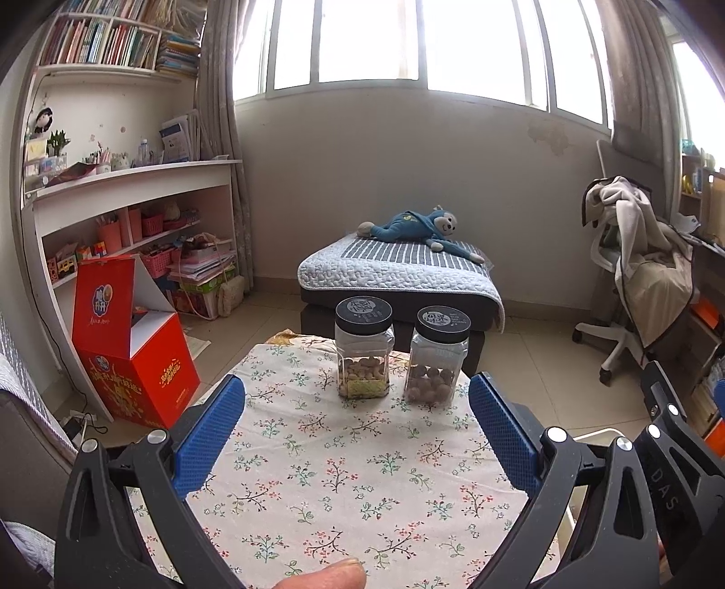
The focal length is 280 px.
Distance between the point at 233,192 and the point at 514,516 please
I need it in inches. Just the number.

59.8

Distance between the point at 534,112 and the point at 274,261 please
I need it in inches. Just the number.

59.8

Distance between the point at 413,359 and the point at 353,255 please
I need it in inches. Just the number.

18.6

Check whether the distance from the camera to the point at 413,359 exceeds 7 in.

yes

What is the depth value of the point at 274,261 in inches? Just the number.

56.6

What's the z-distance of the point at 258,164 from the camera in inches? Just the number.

48.3

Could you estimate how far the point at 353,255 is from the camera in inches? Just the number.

33.0

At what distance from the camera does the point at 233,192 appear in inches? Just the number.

47.8

